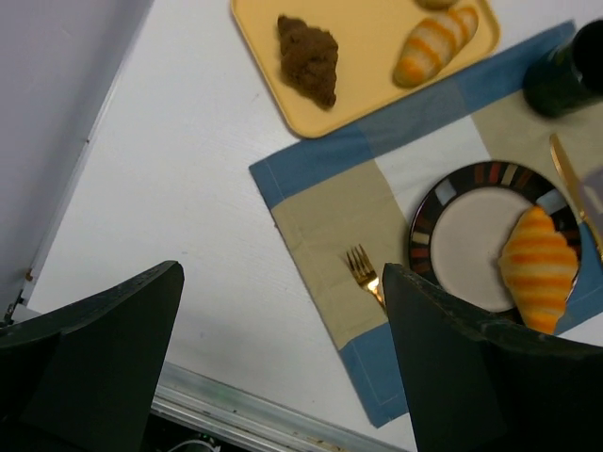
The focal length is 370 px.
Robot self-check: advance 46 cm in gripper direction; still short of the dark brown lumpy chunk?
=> no
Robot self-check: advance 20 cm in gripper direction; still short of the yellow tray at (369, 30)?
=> yes
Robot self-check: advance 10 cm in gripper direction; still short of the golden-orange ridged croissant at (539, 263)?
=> yes
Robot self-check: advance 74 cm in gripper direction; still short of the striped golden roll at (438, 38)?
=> no
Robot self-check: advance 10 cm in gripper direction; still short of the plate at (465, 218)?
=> yes
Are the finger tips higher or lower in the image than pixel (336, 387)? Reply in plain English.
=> In the image, the finger tips appear higher than pixel (336, 387).
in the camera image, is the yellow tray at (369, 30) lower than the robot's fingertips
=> No.
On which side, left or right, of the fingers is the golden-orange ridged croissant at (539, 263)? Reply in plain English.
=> I'm going with right.
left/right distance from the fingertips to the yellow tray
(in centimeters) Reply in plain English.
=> 10.0 cm right.
